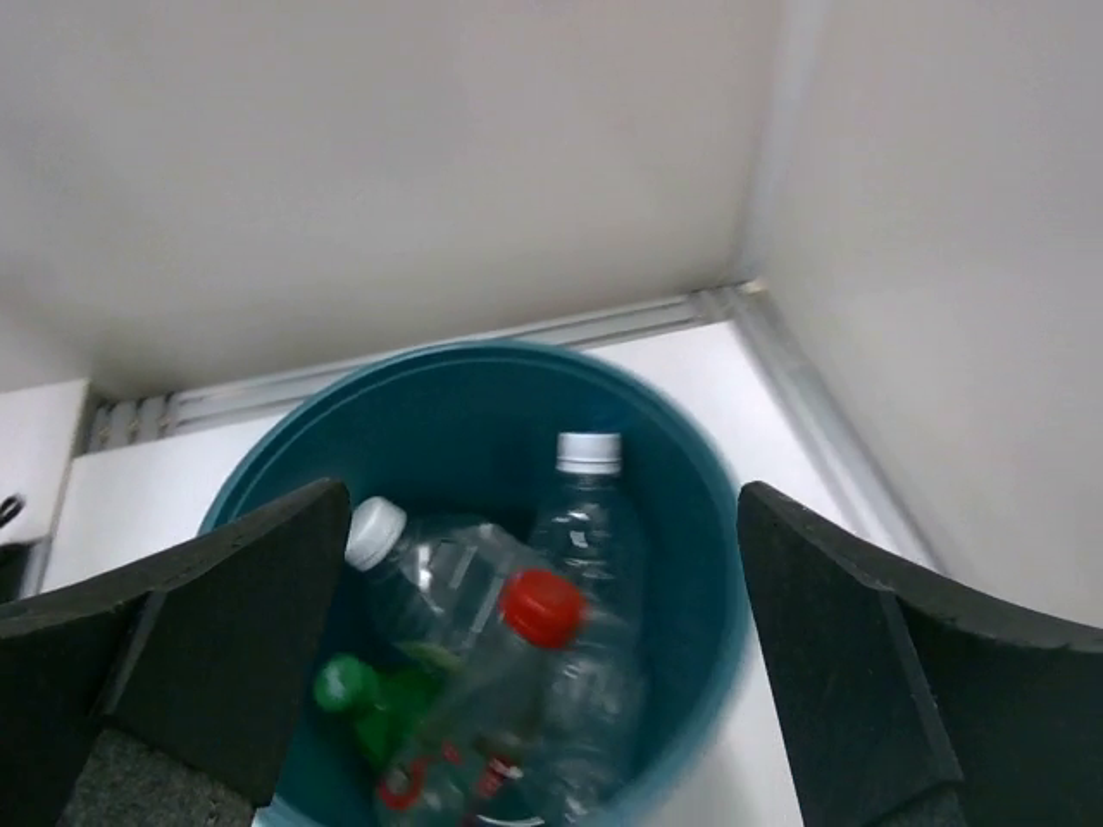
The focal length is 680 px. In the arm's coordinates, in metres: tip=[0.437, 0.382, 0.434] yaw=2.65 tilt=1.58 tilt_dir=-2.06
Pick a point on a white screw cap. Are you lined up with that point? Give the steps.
White screw cap: pixel (376, 526)
Going straight down, the gripper lands at: (549, 782)
Error right in the image: about -0.101 m
Error up in the image: about 0.115 m
Image right, in the arm's axes = (cos(yaw), sin(yaw)) = (cos(2.65), sin(2.65)) = (-0.882, 0.472)
Image up, in the arm's axes = (-sin(yaw), cos(yaw)) = (-0.472, -0.882)
Move = error right * image right + error up * image up = -0.101 * (-0.882, 0.472) + 0.115 * (-0.472, -0.882) = (0.035, -0.149) m
Target = tip + move = (0.437, 0.382) + (0.035, -0.149) = (0.472, 0.233) m
Distance to move = sqrt(0.035^2 + (-0.149)^2) = 0.153 m
Lined up (within 0.02 m)? 0.153 >= 0.02, so no
